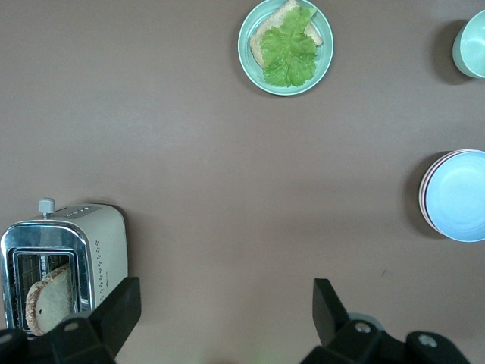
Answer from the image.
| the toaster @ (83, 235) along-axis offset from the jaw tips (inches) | 13 |
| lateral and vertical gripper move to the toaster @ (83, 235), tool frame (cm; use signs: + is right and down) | [-27, 5] |
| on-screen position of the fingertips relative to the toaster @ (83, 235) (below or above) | below |
